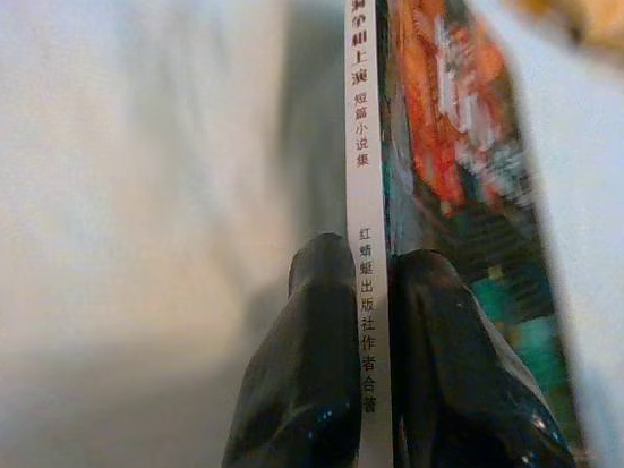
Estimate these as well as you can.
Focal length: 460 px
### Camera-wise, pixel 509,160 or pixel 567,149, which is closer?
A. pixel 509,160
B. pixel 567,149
A.

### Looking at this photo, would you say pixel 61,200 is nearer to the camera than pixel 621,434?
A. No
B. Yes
B.

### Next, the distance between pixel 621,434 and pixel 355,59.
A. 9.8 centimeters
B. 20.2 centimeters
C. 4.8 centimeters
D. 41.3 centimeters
B.

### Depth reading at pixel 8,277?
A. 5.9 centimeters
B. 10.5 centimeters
B.

